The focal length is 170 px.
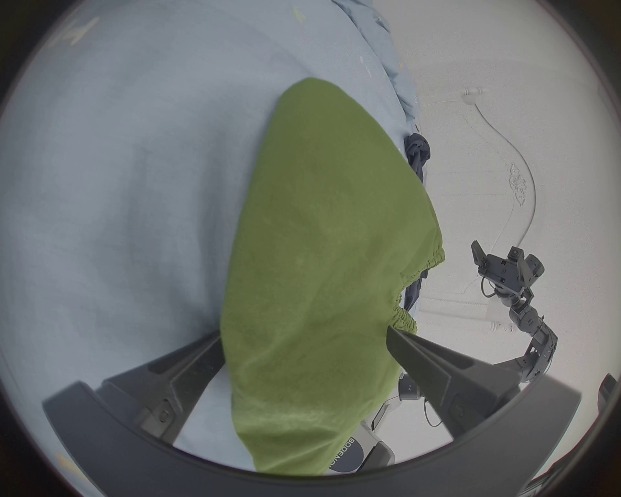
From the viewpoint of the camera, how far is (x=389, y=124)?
0.992 feet

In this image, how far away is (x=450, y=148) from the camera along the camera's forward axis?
0.69 meters

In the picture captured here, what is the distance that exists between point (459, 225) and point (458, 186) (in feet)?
0.69

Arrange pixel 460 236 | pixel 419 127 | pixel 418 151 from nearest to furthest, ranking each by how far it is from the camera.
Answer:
pixel 418 151 → pixel 460 236 → pixel 419 127

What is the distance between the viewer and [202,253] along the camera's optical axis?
0.07 meters

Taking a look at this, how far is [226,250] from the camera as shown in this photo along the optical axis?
0.252 feet

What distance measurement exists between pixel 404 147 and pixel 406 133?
7.0 centimetres

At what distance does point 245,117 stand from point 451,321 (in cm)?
101.8

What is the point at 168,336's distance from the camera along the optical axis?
0.05 m

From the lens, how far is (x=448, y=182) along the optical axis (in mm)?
701

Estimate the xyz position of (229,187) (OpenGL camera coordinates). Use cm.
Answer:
(-4.0, 3.0, -7.5)

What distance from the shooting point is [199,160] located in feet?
0.20

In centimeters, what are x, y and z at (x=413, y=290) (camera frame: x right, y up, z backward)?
(32.5, -12.9, -46.8)

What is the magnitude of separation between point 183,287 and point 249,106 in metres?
0.10

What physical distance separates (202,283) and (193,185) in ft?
0.14

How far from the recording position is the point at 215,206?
0.07 m

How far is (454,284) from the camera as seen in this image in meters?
0.65

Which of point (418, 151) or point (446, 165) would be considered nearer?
point (418, 151)

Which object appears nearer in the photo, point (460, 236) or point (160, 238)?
point (160, 238)

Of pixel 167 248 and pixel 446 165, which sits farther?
pixel 446 165

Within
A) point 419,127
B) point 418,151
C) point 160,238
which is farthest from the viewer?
point 419,127

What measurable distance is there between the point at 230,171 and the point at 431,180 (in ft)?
3.47

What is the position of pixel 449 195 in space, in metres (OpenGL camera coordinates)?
(0.729, 0.278, -0.699)
